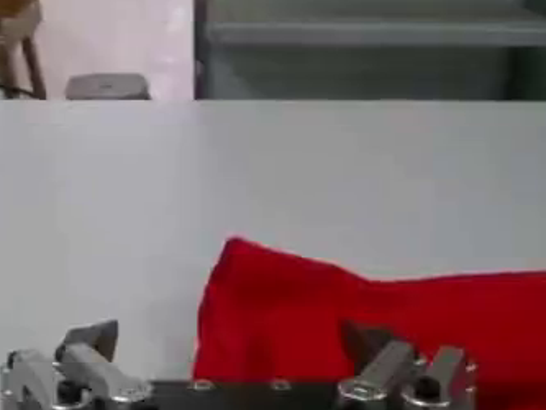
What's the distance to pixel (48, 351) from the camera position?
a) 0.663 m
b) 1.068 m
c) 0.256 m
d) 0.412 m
c)
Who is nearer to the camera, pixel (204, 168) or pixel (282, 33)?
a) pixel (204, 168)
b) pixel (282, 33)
a)
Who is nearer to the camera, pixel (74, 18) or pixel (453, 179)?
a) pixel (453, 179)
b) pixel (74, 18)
a)
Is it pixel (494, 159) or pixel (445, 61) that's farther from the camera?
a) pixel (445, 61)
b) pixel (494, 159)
a)
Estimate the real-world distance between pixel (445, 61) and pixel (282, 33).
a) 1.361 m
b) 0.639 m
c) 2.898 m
b)
